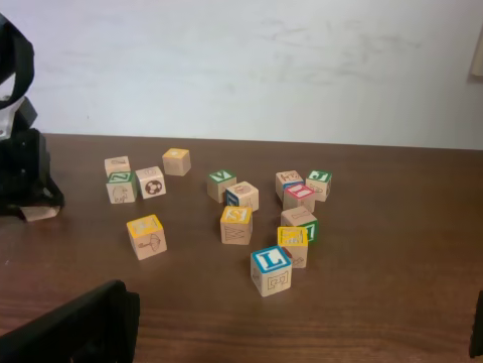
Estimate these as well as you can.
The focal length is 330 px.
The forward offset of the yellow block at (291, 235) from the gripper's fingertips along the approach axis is 8.4 inches.
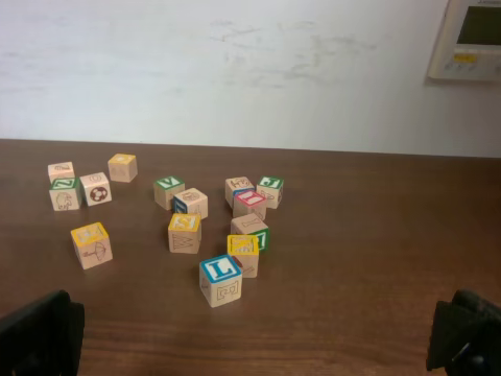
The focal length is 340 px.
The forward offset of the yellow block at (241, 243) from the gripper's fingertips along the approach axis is 8.4 inches.
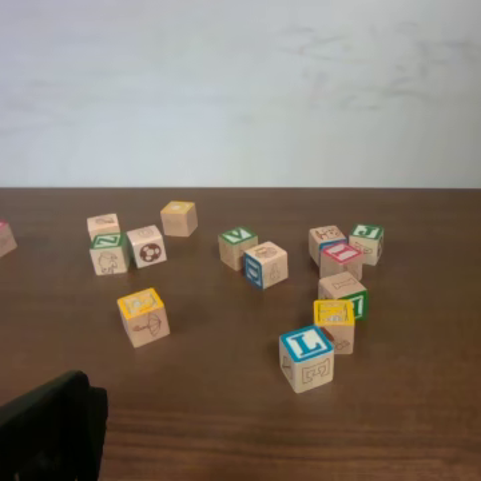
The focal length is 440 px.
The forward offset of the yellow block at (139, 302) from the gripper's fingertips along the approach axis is 8.7 inches.
